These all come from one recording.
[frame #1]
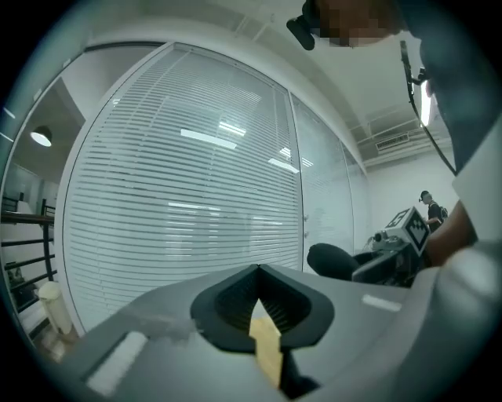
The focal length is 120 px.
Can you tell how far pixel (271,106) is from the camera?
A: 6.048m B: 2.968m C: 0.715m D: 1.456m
C

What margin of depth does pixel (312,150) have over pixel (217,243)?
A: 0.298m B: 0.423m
B

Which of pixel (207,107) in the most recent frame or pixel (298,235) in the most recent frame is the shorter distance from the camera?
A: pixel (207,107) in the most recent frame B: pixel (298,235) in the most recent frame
A

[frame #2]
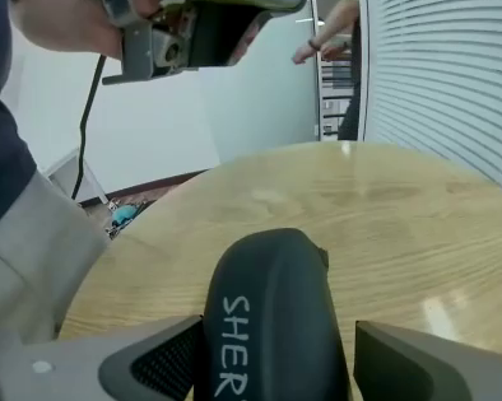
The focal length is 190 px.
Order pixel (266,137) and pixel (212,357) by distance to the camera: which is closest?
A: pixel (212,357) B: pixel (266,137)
A

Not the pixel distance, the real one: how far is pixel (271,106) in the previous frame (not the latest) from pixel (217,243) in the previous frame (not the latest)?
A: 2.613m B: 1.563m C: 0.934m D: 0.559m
C

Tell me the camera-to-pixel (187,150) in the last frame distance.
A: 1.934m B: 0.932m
A

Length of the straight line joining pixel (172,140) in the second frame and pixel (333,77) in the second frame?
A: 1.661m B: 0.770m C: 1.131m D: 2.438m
A

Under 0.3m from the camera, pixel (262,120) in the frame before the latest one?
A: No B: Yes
A

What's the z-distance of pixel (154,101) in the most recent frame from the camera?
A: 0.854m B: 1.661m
B

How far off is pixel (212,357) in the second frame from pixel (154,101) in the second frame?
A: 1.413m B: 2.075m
B

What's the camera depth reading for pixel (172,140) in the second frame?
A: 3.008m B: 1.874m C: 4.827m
B

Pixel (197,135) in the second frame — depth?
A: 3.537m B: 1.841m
B

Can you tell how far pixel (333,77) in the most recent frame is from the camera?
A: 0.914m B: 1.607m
B

